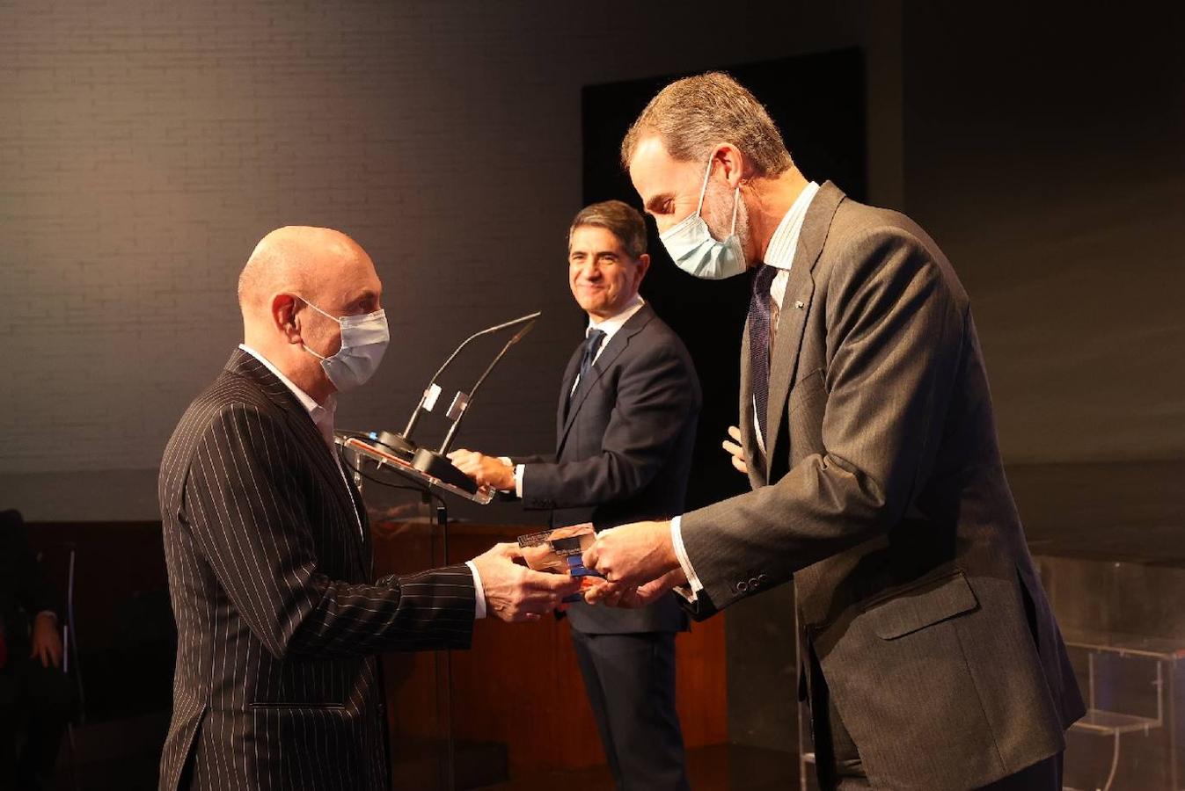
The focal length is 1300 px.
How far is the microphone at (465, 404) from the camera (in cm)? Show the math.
Opposite edges: (539, 310), (437, 477)
True size across the line of sight ≈ 42.7 cm
Size in the image = √((539 - 437)² + (477 - 310)²) = 196 px
Depth = focal length · true size / size in the image = 1300 · 42.7 / 196 = 283.2 cm
